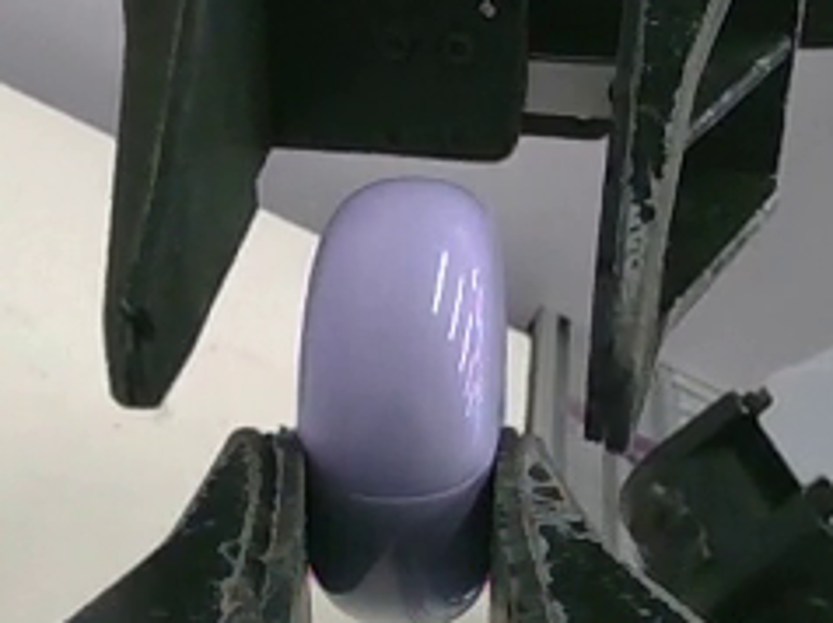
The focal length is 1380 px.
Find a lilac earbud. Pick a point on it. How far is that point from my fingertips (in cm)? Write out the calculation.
Where the fingertips would meet: pixel (408, 463), depth ≈ 14.9 cm
Lilac earbud: pixel (400, 355), depth ≈ 13.2 cm
Ahead = object depth - fingertip depth = 13.2 - 14.9 = -1.7 cm
Right of the fingertips ≈ -0.1 cm
Down from the fingertips ≈ -1.2 cm
Total distance = √(ahead² + right² + down²) = √((-1.7)² + (-0.1)² + (-1.2)²) = 2.1 cm
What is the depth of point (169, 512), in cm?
53.4
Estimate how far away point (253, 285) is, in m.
0.687
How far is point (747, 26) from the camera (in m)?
0.189
